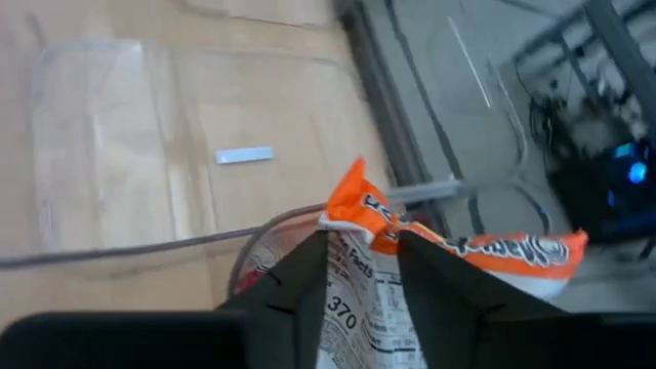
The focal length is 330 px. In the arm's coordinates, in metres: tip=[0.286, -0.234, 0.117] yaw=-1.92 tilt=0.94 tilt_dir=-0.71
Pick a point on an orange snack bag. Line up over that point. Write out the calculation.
Orange snack bag: at (359, 289)
Spot straight below the gripper: (361, 243)
Gap right in the image: about 0.002 m
Gap up in the image: about -0.014 m
Image right, in the arm's axes = (cos(yaw), sin(yaw)) = (cos(-1.92), sin(-1.92)) = (-0.342, -0.940)
Image up, in the arm's axes = (-sin(yaw), cos(yaw)) = (0.940, -0.342)
Move = gap right * image right + gap up * image up = 0.002 * (-0.342, -0.940) + (-0.014) * (0.940, -0.342) = (-0.014, 0.003) m
New position = tip + move = (0.286, -0.234) + (-0.014, 0.003) = (0.272, -0.231) m
Length of the move = sqrt((-0.014)^2 + 0.003^2) = 0.014 m
Lined up already (within 0.02 m)? 0.014 < 0.02, so yes
